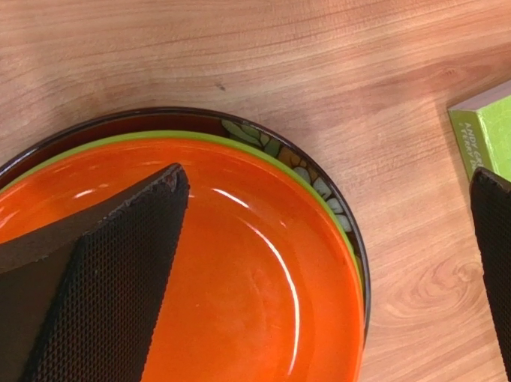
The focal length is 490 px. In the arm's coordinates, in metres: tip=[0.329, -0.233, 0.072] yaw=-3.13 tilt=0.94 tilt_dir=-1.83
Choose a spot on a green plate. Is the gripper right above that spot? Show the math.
Green plate: pixel (275, 161)
Going straight down, the gripper lands at: (295, 170)
Error right in the image ≈ -0.008 m
Error up in the image ≈ 0.004 m
Image right, in the arm's axes = (cos(yaw), sin(yaw)) = (cos(-3.13), sin(-3.13)) = (-1.000, -0.012)
Image up, in the arm's axes = (-sin(yaw), cos(yaw)) = (0.012, -1.000)
Move = error right · image right + error up · image up = -0.008 · (-1.000, -0.012) + 0.004 · (0.012, -1.000) = (0.008, -0.004) m
New position = tip + move = (0.329, -0.233) + (0.008, -0.004) = (0.337, -0.237) m
Length of the move = √(0.008² + (-0.004)²) = 0.009 m
Lined up (within 0.02 m)? 0.009 < 0.02, so yes
